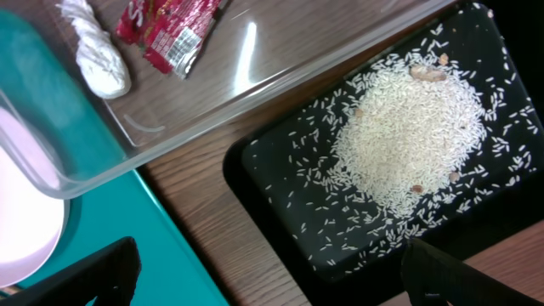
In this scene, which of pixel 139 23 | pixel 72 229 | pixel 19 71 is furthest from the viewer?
pixel 72 229

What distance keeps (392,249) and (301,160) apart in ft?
0.425

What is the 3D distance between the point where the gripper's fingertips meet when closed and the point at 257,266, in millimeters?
205

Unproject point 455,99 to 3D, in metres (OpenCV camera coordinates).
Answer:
(0.165, -0.046, 0.243)

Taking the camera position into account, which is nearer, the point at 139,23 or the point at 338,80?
the point at 139,23

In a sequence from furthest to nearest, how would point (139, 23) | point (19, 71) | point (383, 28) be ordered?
point (19, 71) → point (139, 23) → point (383, 28)

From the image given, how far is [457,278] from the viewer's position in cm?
6.8

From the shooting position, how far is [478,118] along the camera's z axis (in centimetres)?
24.7

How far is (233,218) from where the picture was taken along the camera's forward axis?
0.889 ft

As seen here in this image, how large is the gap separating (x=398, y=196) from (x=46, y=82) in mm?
325

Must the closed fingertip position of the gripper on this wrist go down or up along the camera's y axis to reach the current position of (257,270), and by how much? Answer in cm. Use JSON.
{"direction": "down", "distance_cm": 8.7}

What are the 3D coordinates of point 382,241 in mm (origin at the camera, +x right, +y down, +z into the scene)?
(112, 89, 271)

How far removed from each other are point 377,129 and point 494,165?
118mm

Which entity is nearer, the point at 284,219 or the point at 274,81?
the point at 274,81

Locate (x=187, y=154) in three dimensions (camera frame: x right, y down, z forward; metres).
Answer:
(-0.077, 0.002, 0.259)

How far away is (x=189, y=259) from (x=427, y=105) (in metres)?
0.268

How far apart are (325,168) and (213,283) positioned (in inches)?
6.18

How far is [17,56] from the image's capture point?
0.754 ft

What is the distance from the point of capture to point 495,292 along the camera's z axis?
59mm

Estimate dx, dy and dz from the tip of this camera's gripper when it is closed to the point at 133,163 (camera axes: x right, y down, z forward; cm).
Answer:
(-8.0, -2.8, 6.8)

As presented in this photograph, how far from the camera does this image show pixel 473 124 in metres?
0.248

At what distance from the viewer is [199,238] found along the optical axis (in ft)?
0.902

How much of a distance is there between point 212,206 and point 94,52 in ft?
0.540

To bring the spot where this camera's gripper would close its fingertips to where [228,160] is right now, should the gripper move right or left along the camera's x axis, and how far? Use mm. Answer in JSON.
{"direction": "left", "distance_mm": 36}

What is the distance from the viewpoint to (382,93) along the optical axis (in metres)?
0.243

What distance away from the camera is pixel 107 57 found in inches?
8.64
